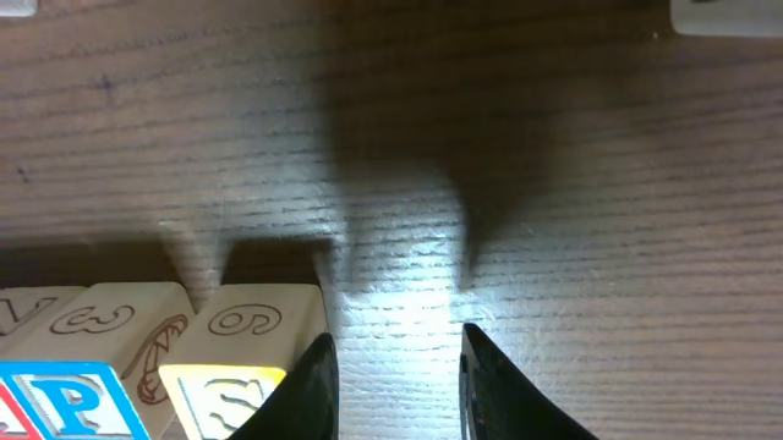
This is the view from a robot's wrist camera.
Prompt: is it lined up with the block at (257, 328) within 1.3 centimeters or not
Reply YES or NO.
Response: NO

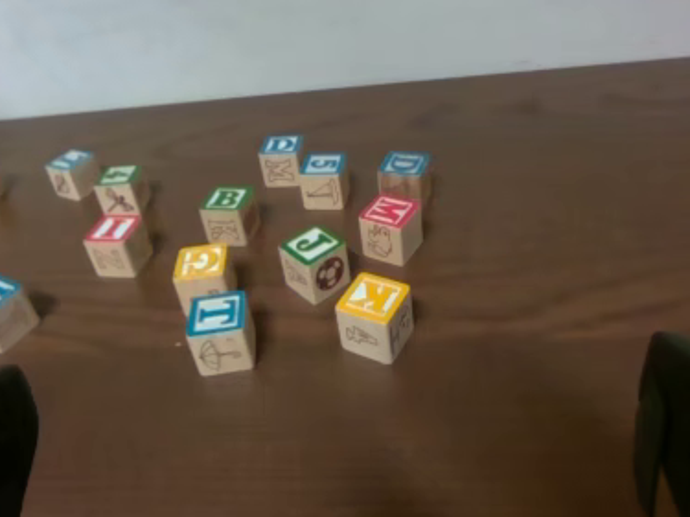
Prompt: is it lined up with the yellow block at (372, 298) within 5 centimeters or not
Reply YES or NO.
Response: NO

